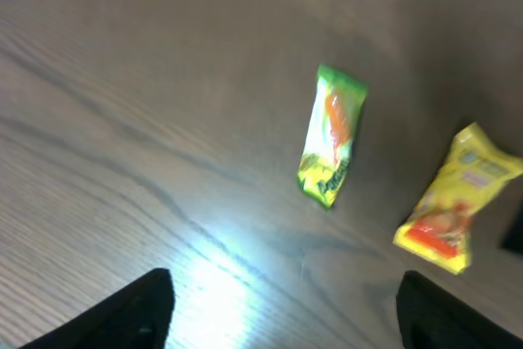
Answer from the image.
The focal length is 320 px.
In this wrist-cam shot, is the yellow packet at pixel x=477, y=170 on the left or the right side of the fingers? Right
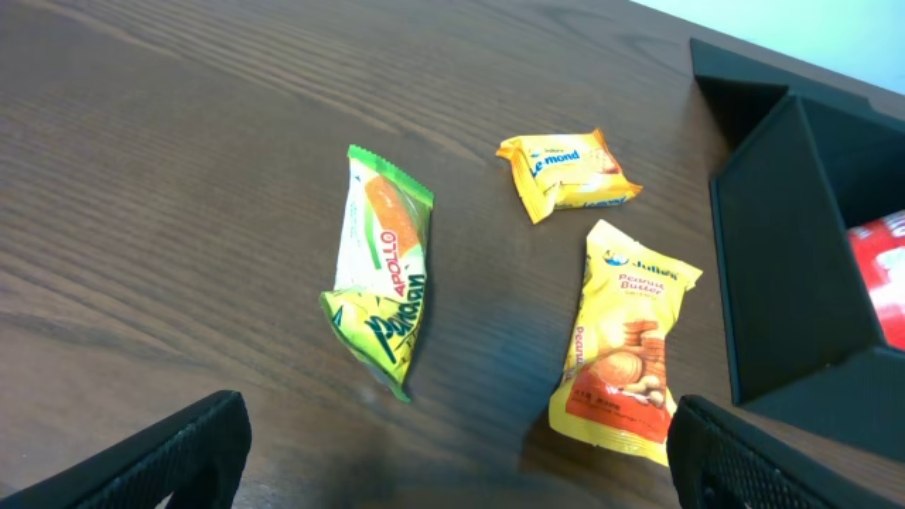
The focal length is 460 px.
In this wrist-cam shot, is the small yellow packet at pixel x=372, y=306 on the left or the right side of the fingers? Left
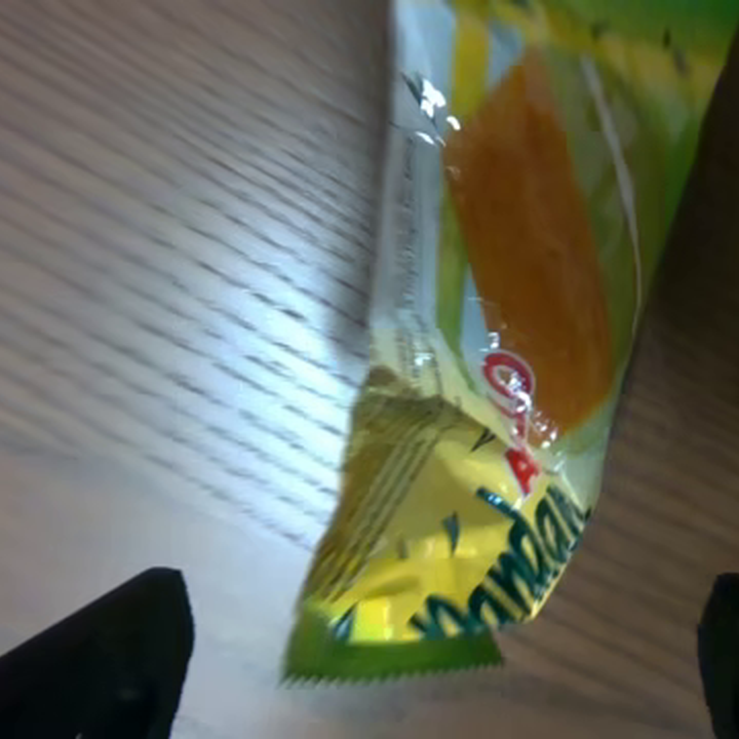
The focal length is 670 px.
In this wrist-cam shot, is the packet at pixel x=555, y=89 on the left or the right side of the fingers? Right
